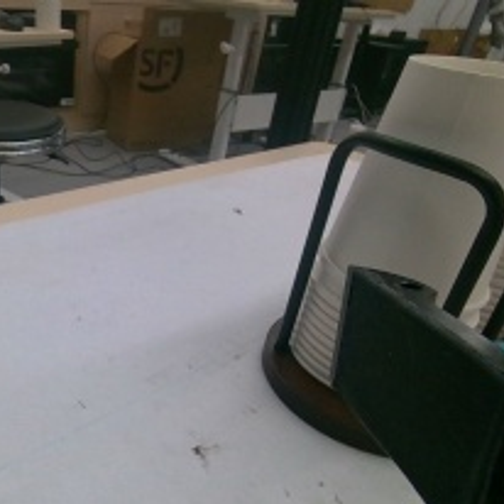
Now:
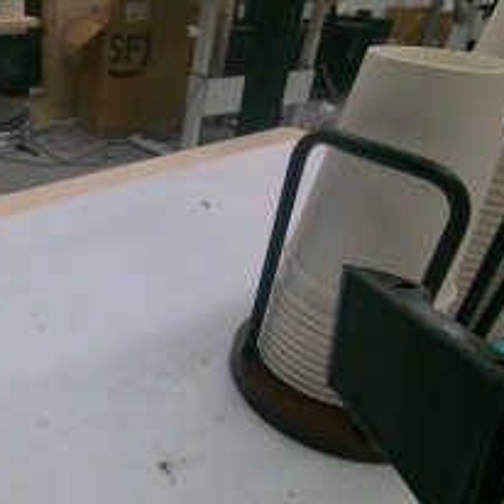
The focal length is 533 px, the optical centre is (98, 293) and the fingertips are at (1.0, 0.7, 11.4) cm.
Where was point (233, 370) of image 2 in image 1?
[265, 366]
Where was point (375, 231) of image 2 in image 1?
[410, 232]
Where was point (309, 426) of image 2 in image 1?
[340, 421]
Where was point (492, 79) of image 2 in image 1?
out of view
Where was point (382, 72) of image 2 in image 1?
[422, 78]
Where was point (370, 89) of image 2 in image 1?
[410, 94]
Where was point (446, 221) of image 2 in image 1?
[481, 223]
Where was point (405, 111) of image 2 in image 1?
[444, 116]
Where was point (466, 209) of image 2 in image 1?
[502, 211]
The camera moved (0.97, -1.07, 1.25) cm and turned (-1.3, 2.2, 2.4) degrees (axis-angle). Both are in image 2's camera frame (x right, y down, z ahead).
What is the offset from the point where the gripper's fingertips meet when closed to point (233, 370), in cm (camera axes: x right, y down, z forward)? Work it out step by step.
Same point in image 1: (265, 366)
Lens distortion: small
With the camera's turn undone = (265, 366) rotated by (1.3, -2.2, -2.4) degrees = (245, 346)
Disparity in y = 346 - 370 = -24 px
Pixels from centre = 346 - 293 = 53 px
Depth = (focal length · move down - pixels from centre · move ahead) / disparity = (533 · (-1.07) - 53 · 1.25) / (-24) = (-570.31 - 66.25) / (-24) = -636.56 / (-24) = 26.5 cm
Right of the camera = (x - centre x) · depth / focal length = (233 - 98) · 26.5 / 533 = 6.7 cm
Down from the camera = (y - centre y) · depth / focal length = (370 - 293) · 26.5 / 533 = 3.8 cm
Offset = (right, down, depth) - fingertips = (6.7, 3.8, 26.5) - (1.0, 0.7, 11.4) = (5.7, 3.1, 15.1) cm
Between the fingers? no
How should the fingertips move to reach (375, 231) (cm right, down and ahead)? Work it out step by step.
Same point in image 1: (410, 232)
Lens distortion: small
With the camera's turn undone = (410, 232) rotated by (1.3, -2.2, -2.4) degrees = (381, 209)
Disparity in y = 209 - 231 = -22 px
Pixels from centre = 209 - 293 = -84 px
Depth = (focal length · move down - pixels from centre · move ahead) / disparity = (533 · (-1.07) - (-84) · 1.25) / (-22) = (-570.31 - (-105)) / (-22) = -465.31 / (-22) = 21.2 cm
Right of the camera = (x - centre x) · depth / focal length = (375 - 98) · 21.2 / 533 = 11.0 cm
Down from the camera = (y - centre y) · depth / focal length = (231 - 293) · 21.2 / 533 = -2.5 cm
Offset = (right, down, depth) - fingertips = (11.0, -2.5, 21.2) - (1.0, 0.7, 11.4) = (10.0, -3.2, 9.8) cm
Between the fingers? no
